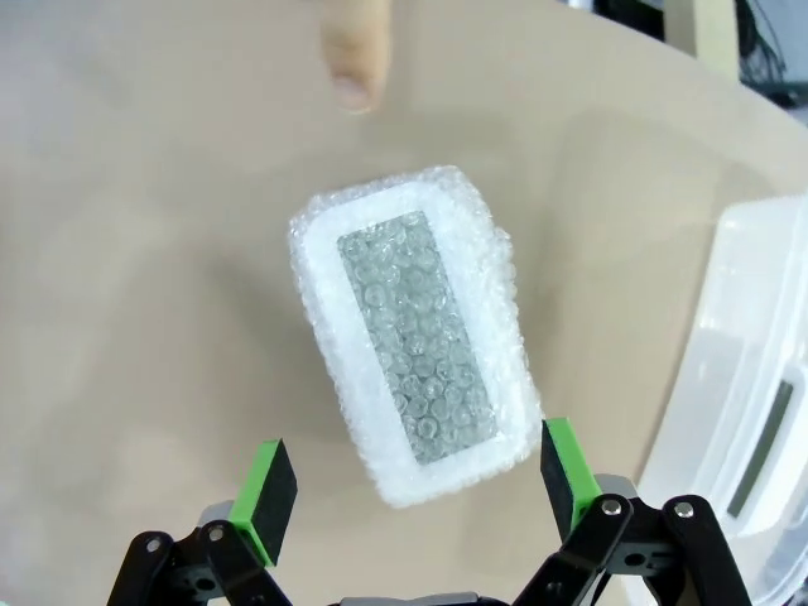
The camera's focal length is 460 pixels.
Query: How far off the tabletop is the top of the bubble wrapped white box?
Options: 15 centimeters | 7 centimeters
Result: 7 centimeters
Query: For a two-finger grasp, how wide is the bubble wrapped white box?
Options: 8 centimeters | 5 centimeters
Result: 8 centimeters
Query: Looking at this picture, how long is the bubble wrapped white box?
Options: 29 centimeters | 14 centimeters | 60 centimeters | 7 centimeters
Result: 14 centimeters
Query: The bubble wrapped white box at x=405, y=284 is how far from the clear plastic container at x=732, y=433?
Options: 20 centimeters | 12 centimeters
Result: 20 centimeters
